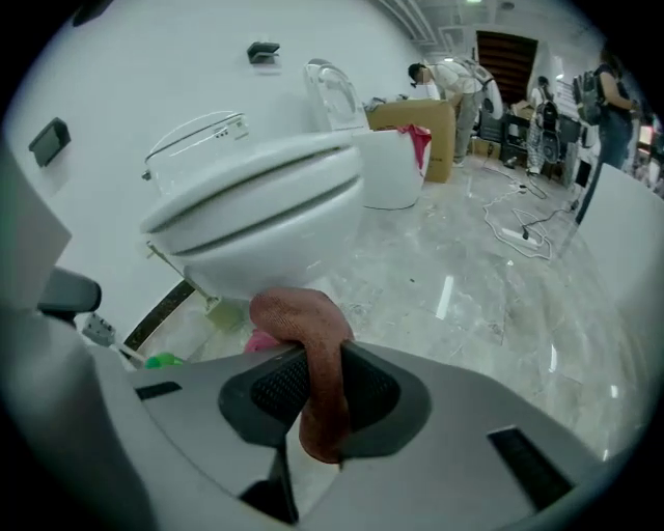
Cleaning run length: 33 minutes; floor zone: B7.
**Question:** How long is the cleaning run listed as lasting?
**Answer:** The cleaning run is listed as lasting 33 minutes.

**Question:** Which sits further from the lens, the spot at pixel x=374, y=266 or the spot at pixel x=339, y=328?
**Answer:** Comparing the spot at pixel x=374, y=266 and the spot at pixel x=339, y=328, the more distant object is the spot at pixel x=374, y=266.

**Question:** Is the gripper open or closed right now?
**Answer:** It is closed around a soft, reddish-brown item.

**Question:** If you measured from the camera, would the spot at pixel x=190, y=290 or the reddish cloth at x=302, y=316 be closer?
**Answer:** Comparing the spot at pixel x=190, y=290 with the reddish cloth at x=302, y=316, the nearer to the camera is the reddish cloth at x=302, y=316.

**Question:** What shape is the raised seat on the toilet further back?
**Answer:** It is an oval ring.

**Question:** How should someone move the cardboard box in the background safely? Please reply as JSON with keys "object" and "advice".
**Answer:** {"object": "cardboard box", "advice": "Support it from underneath with both hands, and watch for the cables on the floor nearby."}

